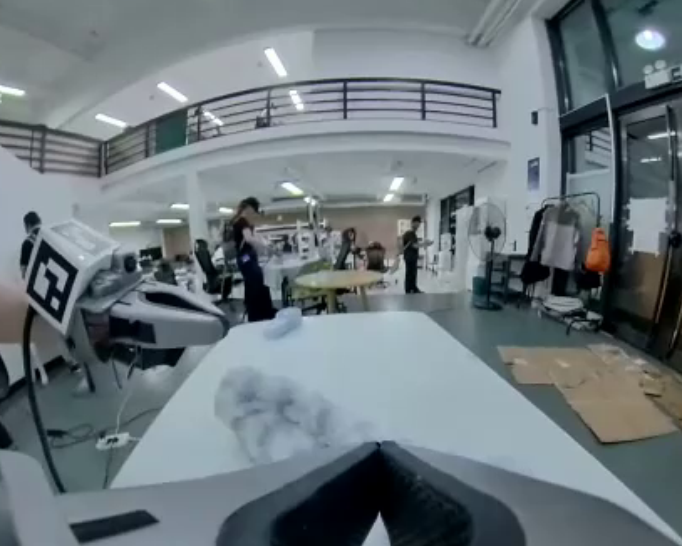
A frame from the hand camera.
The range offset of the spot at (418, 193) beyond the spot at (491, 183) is 1.6 m.
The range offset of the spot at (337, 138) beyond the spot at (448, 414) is 3.7 m.
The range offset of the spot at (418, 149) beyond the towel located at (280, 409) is 3.7 m.
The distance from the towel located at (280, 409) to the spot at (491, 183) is 5.4 m.
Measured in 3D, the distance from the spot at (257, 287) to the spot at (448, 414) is 2.9 m.
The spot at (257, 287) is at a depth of 3.0 m.
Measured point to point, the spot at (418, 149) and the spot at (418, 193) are 2.1 m apart.
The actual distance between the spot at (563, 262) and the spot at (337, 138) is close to 3.8 m.
